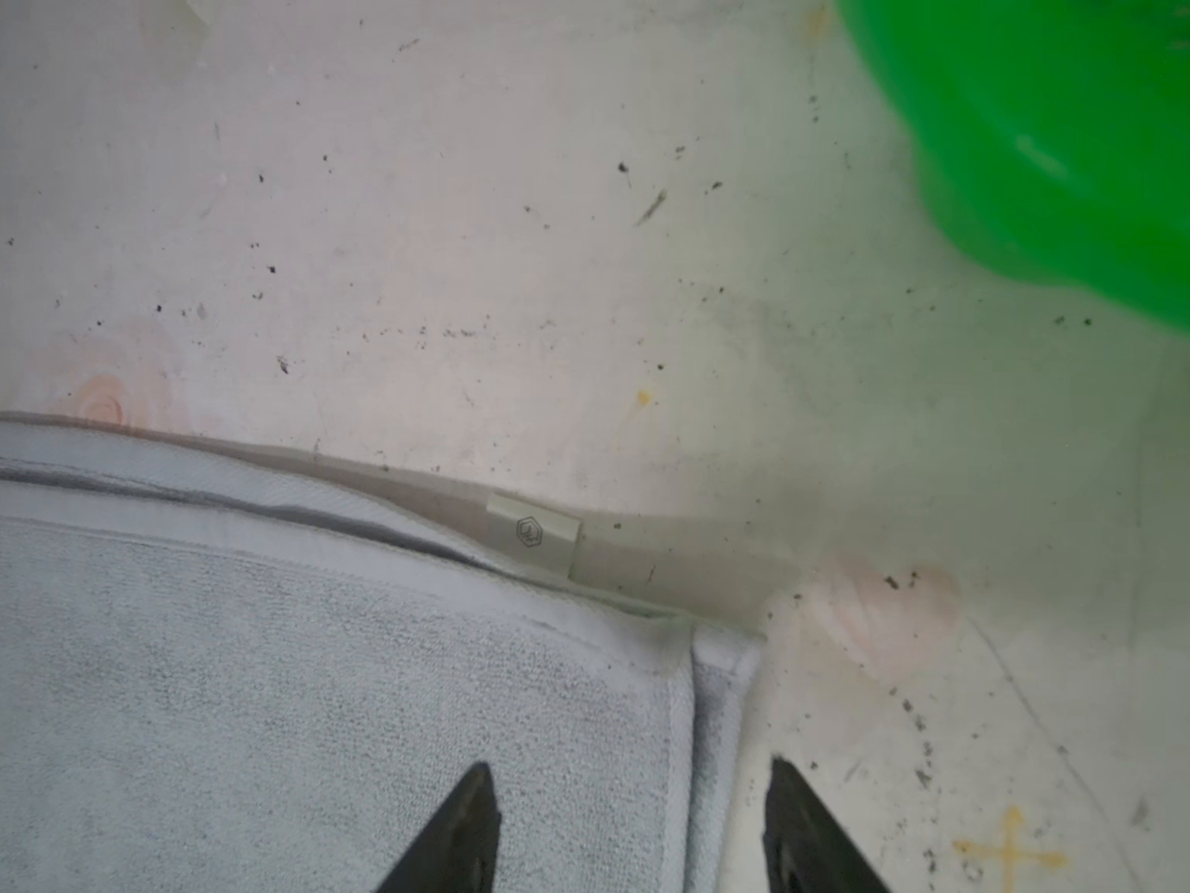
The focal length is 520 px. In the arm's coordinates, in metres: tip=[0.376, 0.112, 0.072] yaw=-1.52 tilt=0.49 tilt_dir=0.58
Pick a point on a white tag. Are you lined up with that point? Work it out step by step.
White tag: at (533, 534)
Where the gripper would land: (676, 667)
Error right in the image ≈ -0.044 m
Error up in the image ≈ 0.035 m
Image right, in the arm's axes = (cos(yaw), sin(yaw)) = (cos(-1.52), sin(-1.52)) = (0.051, -0.999)
Image up, in the arm's axes = (-sin(yaw), cos(yaw)) = (0.999, 0.051)
Move = error right × image right + error up × image up = -0.044 × (0.051, -0.999) + 0.035 × (0.999, 0.051) = (0.033, 0.046) m
Target = tip + move = (0.376, 0.112) + (0.033, 0.046) = (0.409, 0.158) m
Length of the move = √(0.033² + 0.046²) = 0.057 m
Lined up (within 0.02 m)? 0.057 ≥ 0.02, so no
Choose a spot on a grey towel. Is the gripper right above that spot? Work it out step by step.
Grey towel: at (218, 667)
Where the gripper would land: (676, 667)
Error right in the image ≈ -0.167 m
Error up in the image ≈ -0.014 m
Image right, in the arm's axes = (cos(yaw), sin(yaw)) = (cos(-1.52), sin(-1.52)) = (0.051, -0.999)
Image up, in the arm's axes = (-sin(yaw), cos(yaw)) = (0.999, 0.051)
Move = error right × image right + error up × image up = -0.167 × (0.051, -0.999) + (-0.014) × (0.999, 0.051) = (-0.023, 0.166) m
Target = tip + move = (0.376, 0.112) + (-0.023, 0.166) = (0.353, 0.278) m
Length of the move = √((-0.023)² + 0.166²) = 0.168 m
Lined up (within 0.02 m)? 0.168 ≥ 0.02, so no
